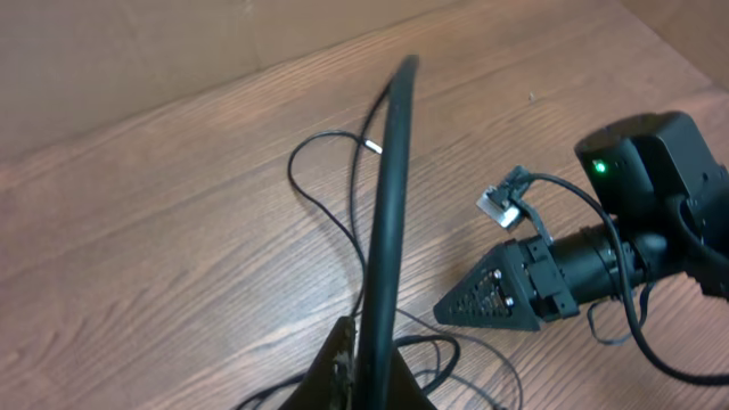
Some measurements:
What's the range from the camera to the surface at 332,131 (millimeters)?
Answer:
559
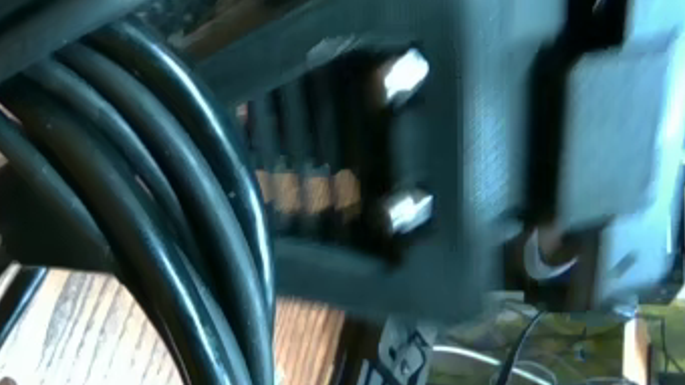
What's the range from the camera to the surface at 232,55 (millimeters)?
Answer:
91
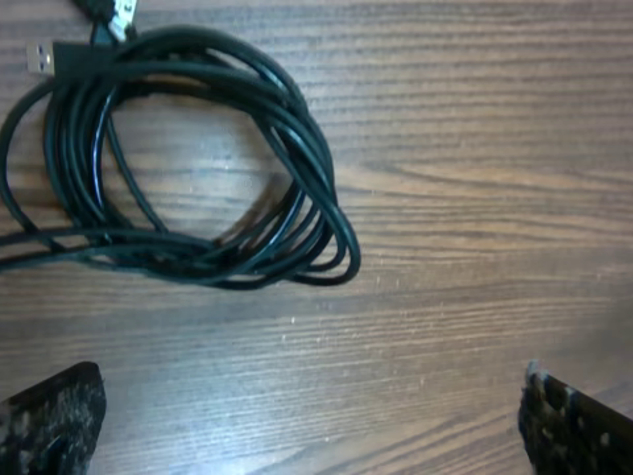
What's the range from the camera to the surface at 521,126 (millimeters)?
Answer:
259
